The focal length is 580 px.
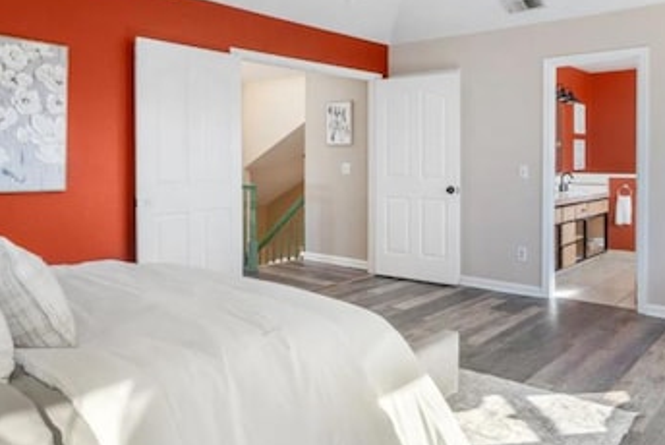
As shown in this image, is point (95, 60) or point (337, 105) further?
point (337, 105)

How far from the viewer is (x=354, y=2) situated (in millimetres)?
5252

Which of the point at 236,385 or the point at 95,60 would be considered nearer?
the point at 236,385

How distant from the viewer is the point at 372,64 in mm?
6010

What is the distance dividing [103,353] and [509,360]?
2.71 m

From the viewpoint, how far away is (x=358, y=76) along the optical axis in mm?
5858

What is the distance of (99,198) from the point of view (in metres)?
3.96

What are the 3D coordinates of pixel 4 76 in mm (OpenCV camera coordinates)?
(-1942, -873, 3394)

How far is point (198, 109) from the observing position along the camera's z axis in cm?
435

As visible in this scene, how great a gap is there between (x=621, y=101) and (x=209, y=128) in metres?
6.25

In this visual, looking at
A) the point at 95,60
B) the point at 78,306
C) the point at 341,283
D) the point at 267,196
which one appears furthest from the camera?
the point at 267,196

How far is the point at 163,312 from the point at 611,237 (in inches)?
293

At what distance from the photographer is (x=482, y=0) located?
5.15 m

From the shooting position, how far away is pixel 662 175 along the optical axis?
4613mm

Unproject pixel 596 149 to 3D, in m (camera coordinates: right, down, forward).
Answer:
(3.85, -1.08, 8.36)

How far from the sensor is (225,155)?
4.56 metres

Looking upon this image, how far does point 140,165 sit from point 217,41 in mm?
1237

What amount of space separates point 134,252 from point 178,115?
104 cm

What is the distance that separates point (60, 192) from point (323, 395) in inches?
107

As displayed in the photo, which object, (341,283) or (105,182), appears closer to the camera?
(105,182)

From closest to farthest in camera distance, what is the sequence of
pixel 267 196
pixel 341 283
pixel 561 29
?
pixel 561 29, pixel 341 283, pixel 267 196

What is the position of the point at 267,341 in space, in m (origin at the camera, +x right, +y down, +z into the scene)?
(-0.19, 0.35, 1.76)

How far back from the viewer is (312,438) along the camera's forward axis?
1.70 meters
